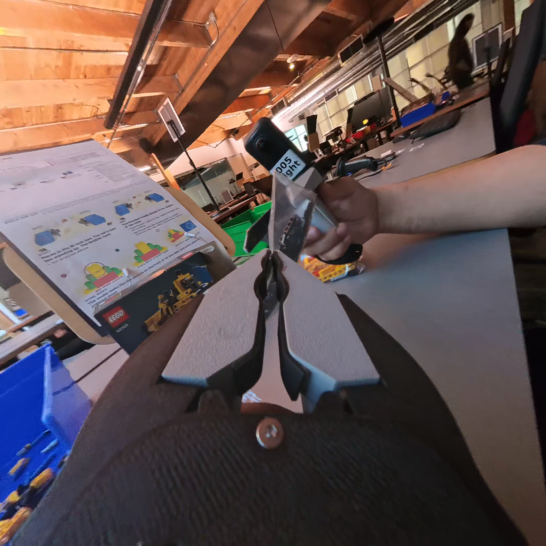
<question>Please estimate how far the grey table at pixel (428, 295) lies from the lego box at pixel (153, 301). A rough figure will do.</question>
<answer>32 cm</answer>
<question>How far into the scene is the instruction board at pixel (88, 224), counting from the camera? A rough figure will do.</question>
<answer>42 cm</answer>
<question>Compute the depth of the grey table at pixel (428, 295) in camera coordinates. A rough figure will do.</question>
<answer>23 cm</answer>
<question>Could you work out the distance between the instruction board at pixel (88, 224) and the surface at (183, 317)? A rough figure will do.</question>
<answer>46 cm</answer>
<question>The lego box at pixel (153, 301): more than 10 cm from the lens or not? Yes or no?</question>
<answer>yes</answer>
